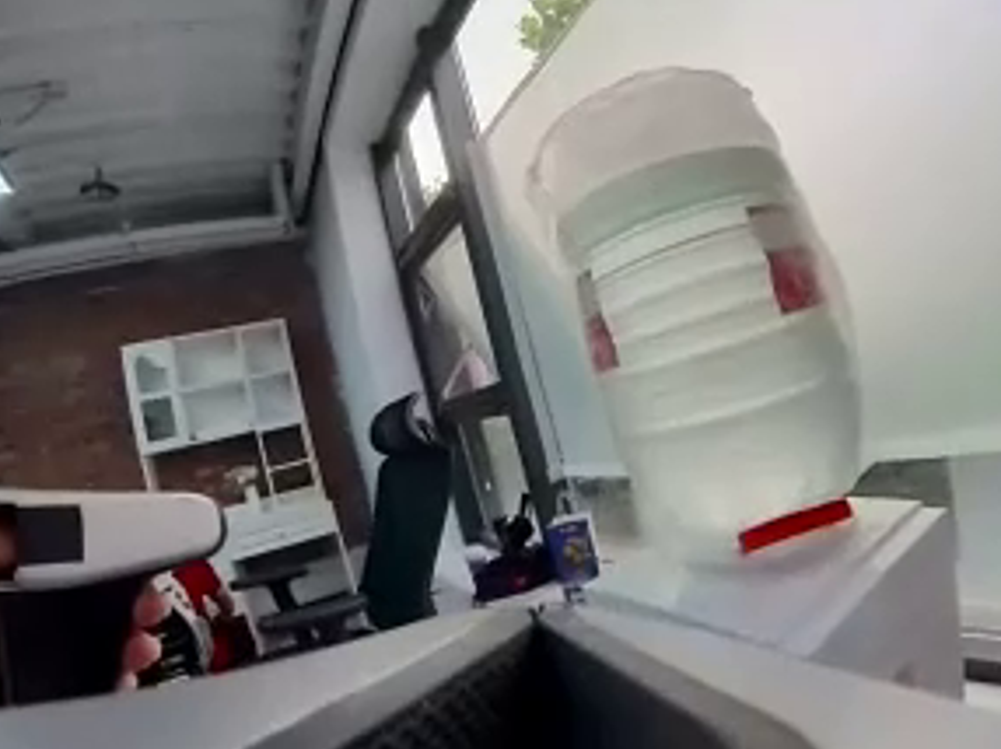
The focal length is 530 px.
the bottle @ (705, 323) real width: 24 cm
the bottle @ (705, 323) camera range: 43 cm
